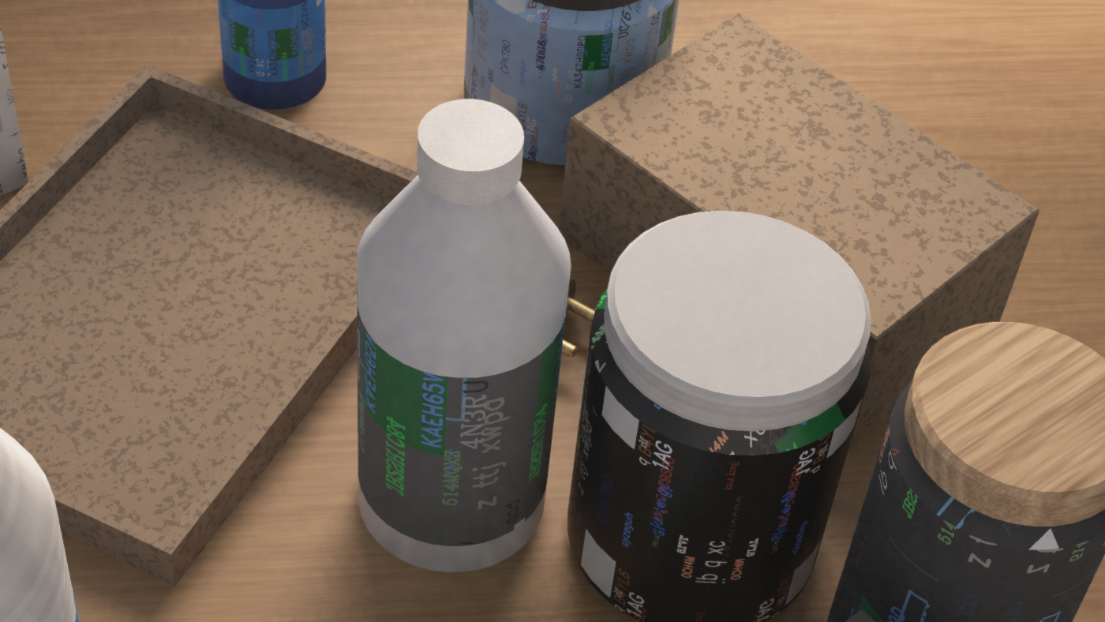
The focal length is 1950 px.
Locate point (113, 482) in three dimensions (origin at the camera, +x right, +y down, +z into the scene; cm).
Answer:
(-15.0, 5.8, 66.4)

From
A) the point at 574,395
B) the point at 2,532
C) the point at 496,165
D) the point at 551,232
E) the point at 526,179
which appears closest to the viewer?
the point at 2,532

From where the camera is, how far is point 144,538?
632mm

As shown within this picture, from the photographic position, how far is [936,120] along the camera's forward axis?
82.5 centimetres

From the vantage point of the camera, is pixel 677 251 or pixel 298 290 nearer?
pixel 677 251

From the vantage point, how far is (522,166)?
788mm

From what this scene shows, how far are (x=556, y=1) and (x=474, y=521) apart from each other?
0.21 meters

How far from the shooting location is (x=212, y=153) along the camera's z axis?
77.6 centimetres

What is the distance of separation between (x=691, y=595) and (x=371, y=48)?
0.32m

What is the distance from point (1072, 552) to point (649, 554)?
13.4 centimetres

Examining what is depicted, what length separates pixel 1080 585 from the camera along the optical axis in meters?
0.56

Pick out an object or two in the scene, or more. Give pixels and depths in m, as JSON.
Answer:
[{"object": "jar", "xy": [716, 417], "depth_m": 0.560}, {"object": "tray", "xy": [177, 309], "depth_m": 0.719}]

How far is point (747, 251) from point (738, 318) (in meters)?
0.03

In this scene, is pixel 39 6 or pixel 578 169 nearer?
pixel 578 169

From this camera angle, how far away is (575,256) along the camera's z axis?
2.481 feet

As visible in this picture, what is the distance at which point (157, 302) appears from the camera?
0.72 metres

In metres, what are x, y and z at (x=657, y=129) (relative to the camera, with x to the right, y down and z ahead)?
(0.038, -0.067, 0.715)

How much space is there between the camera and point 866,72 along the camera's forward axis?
843 millimetres
